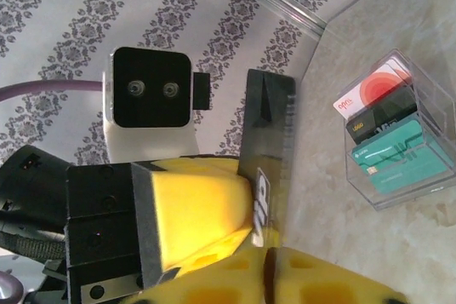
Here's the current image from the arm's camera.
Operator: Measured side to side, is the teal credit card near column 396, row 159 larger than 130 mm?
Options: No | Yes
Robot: No
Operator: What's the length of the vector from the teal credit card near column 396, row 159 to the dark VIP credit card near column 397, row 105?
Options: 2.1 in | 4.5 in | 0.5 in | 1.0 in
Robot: 2.1 in
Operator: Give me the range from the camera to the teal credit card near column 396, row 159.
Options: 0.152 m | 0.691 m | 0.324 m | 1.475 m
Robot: 0.324 m
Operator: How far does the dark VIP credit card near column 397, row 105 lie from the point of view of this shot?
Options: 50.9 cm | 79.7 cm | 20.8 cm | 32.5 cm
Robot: 32.5 cm
